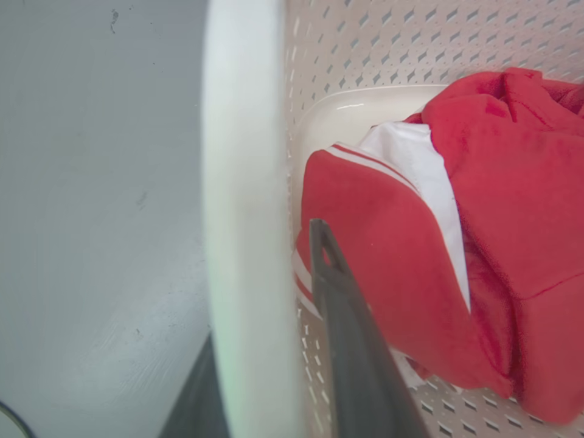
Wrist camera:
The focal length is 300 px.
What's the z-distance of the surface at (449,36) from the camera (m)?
0.184 metres
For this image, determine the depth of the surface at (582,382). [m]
0.159 metres
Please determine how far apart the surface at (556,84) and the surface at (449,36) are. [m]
0.091 metres
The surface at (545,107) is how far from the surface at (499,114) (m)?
0.031 metres
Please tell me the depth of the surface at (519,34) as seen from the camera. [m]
0.180 metres
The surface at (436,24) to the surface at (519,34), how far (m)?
0.058 metres
